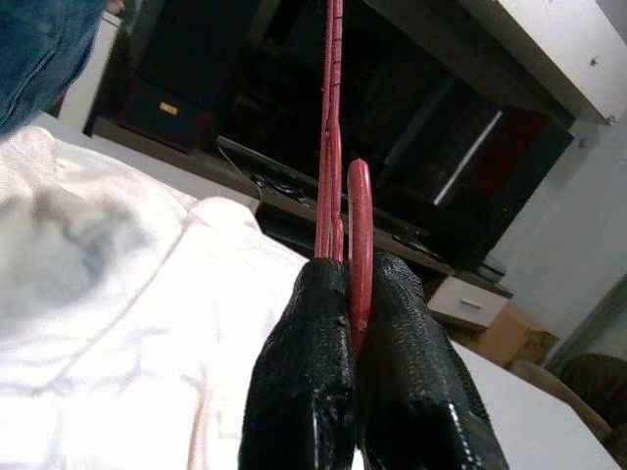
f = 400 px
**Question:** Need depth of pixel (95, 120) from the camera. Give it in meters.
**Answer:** Approximately 1.119 m.

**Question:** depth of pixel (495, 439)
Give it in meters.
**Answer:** That's 0.058 m.

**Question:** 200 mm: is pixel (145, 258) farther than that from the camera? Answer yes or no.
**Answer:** yes

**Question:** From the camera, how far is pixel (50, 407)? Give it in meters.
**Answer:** Pixel (50, 407) sits about 0.183 m away.

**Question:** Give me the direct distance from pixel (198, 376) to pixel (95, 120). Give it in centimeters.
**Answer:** approx 110.8 cm

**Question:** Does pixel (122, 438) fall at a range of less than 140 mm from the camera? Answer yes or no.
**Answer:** no

